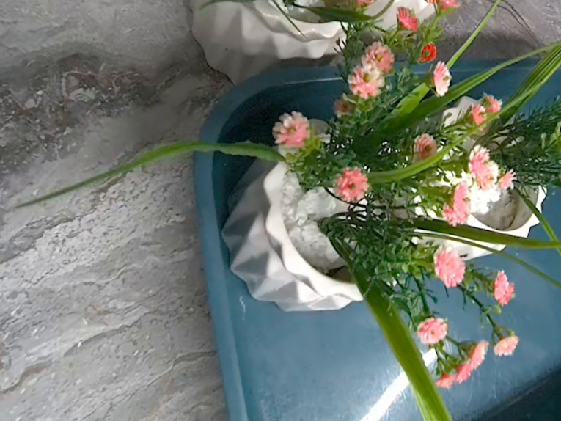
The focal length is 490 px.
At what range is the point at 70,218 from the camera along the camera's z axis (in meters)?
0.281

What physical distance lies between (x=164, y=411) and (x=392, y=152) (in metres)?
0.185

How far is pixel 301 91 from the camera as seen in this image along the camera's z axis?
0.254 meters

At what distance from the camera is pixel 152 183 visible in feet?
0.964

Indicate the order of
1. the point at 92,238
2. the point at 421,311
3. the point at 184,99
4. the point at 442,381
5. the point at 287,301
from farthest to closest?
the point at 184,99 > the point at 92,238 > the point at 287,301 > the point at 442,381 > the point at 421,311

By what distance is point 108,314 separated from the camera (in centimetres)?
27.8

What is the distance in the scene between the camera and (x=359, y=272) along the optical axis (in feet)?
0.683

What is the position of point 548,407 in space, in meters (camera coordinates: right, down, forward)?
(0.198, 0.138, 0.335)

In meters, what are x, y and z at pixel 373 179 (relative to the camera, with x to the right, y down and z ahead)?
(0.034, -0.011, 0.175)

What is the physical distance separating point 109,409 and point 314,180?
0.164 metres

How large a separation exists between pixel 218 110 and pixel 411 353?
0.432ft

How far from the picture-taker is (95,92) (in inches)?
11.56

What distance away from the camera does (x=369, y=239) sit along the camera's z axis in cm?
20.2

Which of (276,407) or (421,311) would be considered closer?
(421,311)

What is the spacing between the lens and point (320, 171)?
17.4 centimetres

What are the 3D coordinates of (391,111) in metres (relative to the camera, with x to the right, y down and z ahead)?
(0.038, -0.031, 0.162)

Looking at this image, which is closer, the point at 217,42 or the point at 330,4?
the point at 330,4

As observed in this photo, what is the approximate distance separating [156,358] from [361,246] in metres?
0.134

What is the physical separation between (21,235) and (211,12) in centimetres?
13.8

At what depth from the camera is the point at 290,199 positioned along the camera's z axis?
24.1cm

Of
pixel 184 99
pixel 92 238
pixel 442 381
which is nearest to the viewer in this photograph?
pixel 442 381

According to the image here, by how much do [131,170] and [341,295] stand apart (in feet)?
0.436

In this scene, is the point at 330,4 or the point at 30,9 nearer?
the point at 330,4
